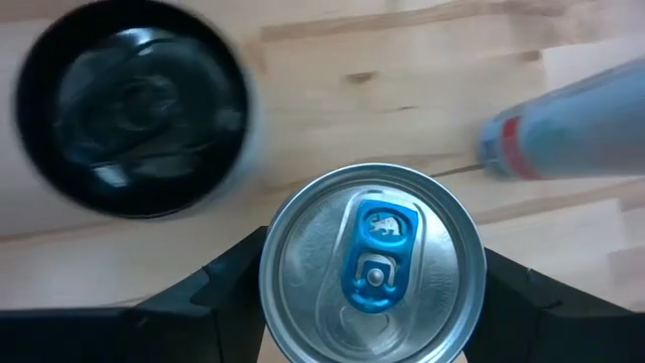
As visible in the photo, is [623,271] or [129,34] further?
[623,271]

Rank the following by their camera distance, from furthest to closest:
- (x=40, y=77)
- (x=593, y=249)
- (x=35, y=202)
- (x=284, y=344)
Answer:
(x=593, y=249)
(x=35, y=202)
(x=40, y=77)
(x=284, y=344)

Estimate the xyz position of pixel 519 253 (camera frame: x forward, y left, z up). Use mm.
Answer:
(260, -156, -55)

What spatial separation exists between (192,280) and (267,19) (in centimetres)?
22.5

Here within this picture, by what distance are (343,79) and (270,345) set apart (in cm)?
20.3

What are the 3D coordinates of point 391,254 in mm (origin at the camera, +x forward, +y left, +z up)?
(71, -14, -15)

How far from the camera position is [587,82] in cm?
16.9

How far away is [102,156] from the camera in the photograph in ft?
0.486

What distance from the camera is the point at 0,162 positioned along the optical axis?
0.217 meters

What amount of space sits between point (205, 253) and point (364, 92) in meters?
0.166

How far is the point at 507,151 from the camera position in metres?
0.221

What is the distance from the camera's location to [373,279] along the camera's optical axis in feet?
0.231

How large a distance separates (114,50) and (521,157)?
0.236 meters

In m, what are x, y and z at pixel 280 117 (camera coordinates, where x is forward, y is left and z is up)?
(0.240, 0.033, 0.049)

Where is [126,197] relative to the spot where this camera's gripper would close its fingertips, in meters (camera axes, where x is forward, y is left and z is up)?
(0.039, 0.101, 0.013)

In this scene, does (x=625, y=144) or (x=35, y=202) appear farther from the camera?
(x=35, y=202)

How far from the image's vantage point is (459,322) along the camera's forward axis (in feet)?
0.237

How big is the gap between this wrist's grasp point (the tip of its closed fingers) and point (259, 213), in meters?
0.139

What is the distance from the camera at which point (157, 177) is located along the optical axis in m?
0.153

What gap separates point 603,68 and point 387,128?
0.653 feet

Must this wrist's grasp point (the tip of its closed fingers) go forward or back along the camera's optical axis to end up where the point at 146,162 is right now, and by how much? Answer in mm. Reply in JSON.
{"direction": "forward", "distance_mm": 43}

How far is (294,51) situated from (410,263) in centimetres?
21.0

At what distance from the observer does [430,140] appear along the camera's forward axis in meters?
0.254

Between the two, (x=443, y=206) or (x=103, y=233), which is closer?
(x=443, y=206)

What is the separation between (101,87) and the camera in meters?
0.146

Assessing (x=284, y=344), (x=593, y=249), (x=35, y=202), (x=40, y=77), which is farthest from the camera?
(x=593, y=249)

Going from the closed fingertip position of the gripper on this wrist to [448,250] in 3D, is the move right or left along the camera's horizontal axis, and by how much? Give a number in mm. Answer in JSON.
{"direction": "right", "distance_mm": 19}
